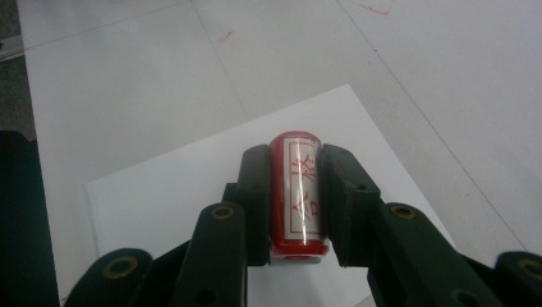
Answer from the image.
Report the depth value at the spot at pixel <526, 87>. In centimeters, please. 16.5 centimeters
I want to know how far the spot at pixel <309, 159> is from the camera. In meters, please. 0.093 meters
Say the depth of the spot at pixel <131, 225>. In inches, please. 5.1 inches
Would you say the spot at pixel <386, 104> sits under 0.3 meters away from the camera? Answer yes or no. yes
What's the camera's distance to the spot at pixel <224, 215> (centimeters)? 7.1 centimeters
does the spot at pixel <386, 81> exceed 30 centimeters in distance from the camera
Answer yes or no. no
